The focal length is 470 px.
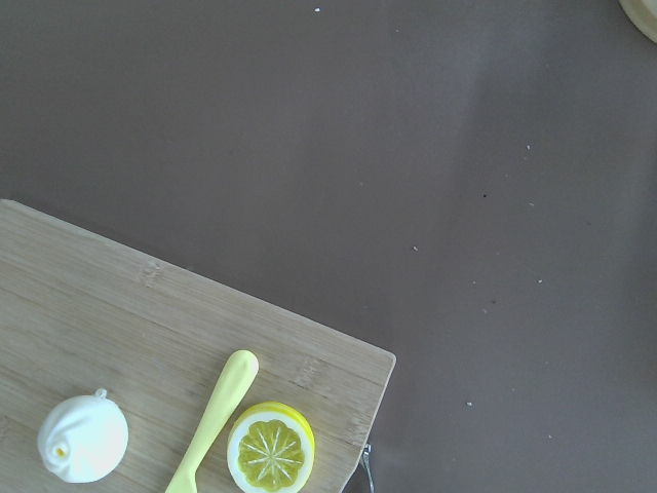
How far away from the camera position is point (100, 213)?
37.3cm

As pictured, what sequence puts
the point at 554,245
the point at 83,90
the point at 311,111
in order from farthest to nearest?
the point at 83,90, the point at 311,111, the point at 554,245

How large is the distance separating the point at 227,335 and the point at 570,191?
0.843 feet

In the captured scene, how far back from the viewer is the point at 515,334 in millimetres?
323

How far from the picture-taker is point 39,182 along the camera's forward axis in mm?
382

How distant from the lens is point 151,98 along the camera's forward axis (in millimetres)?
371

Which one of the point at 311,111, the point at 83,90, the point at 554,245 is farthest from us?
the point at 83,90

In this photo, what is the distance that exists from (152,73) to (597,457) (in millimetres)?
423

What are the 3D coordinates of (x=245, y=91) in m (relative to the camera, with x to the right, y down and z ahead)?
(-0.063, -0.116, 0.359)

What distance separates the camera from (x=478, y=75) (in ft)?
1.09

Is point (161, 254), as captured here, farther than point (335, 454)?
Yes

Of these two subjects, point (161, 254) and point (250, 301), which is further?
point (161, 254)

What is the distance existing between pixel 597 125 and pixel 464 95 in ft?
0.30

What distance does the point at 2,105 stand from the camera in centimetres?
39.0

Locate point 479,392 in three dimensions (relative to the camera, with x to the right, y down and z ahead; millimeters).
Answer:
(103, 101, 325)

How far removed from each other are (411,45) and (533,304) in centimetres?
20.1

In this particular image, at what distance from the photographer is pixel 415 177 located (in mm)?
337

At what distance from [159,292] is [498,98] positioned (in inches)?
10.98

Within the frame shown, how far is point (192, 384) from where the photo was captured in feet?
1.12

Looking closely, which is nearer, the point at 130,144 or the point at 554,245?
the point at 554,245

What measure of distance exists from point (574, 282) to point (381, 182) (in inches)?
5.80

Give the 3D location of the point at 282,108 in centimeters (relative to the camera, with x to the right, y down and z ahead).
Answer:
(-3.5, -10.2, 35.4)

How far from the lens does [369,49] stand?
34.6cm
